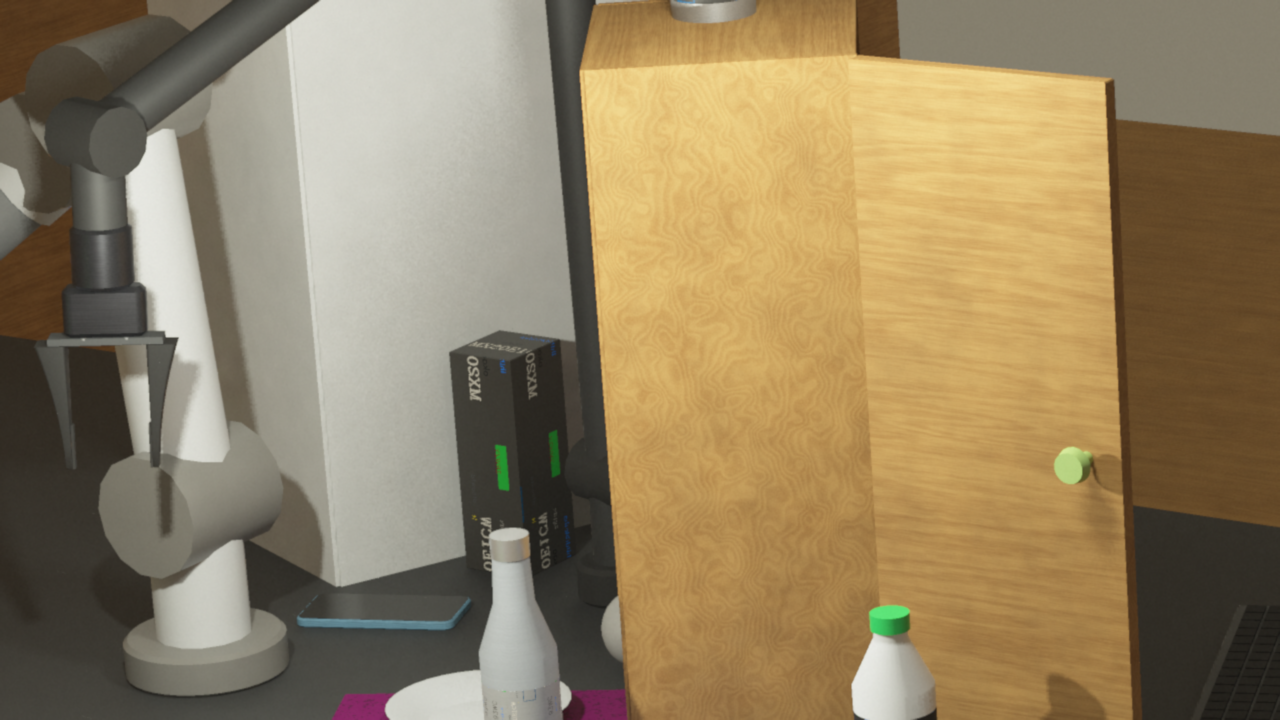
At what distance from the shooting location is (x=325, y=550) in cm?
460.4

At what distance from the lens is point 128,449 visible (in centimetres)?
503.6

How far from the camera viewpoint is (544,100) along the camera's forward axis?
460.0 cm

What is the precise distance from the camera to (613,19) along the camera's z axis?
407.3cm

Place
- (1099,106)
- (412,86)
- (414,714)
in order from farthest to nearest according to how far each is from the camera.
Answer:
(412,86)
(414,714)
(1099,106)

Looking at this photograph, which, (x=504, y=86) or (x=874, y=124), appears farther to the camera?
(x=504, y=86)

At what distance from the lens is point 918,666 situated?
3877mm

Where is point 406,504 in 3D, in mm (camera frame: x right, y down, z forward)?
(-207, 128, 4616)

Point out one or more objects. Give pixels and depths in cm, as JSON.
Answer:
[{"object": "phone", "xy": [384, 611], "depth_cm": 450.2}, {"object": "box", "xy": [512, 446], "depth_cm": 455.2}]

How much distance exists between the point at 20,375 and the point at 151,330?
1038 millimetres

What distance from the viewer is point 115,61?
13.873ft

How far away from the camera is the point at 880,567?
4004 millimetres

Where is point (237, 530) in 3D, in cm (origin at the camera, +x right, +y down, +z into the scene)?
(-33.6, 14.2, 434.6)

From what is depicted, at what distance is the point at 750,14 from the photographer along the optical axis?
405.2 centimetres

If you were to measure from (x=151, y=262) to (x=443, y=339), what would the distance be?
39.6 centimetres

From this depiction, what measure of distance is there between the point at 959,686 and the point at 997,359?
27.2 cm

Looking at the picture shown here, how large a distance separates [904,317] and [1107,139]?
0.240 meters

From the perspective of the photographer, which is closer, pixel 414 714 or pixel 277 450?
pixel 414 714
